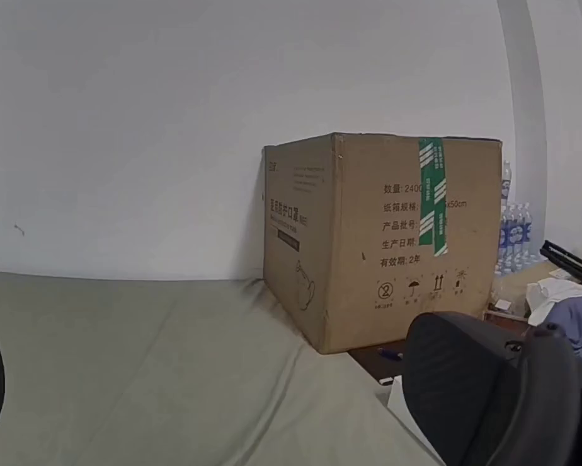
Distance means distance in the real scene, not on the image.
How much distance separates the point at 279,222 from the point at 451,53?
1.26m

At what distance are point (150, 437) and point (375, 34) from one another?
1.59 meters

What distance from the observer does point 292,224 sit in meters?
1.02

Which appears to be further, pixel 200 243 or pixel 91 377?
pixel 200 243

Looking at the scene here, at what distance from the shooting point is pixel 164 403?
1.871ft

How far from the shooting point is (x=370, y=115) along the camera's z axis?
4.707 feet

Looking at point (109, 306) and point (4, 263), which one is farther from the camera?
point (4, 263)

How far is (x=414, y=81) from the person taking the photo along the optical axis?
1.49 m

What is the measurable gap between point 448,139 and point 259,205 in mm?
729

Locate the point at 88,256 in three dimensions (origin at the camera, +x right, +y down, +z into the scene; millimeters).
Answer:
(-719, 114, 1160)

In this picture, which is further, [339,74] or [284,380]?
[339,74]

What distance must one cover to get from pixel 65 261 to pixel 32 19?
37.35 inches

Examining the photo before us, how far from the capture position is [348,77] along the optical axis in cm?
137.6

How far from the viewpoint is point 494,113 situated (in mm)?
1708

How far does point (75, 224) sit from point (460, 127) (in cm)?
175.1

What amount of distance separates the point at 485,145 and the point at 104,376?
3.409 ft

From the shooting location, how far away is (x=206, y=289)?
1.18 metres

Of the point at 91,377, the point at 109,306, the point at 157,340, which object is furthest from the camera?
the point at 109,306

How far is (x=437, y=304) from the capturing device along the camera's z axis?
2.944 ft

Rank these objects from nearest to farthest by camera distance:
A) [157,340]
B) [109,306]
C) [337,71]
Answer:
1. [157,340]
2. [109,306]
3. [337,71]

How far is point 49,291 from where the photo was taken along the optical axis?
0.97m

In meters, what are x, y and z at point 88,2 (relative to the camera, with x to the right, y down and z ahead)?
(-0.728, -0.847, 0.978)

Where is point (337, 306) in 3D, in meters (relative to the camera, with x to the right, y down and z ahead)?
(0.106, 0.164, 0.806)
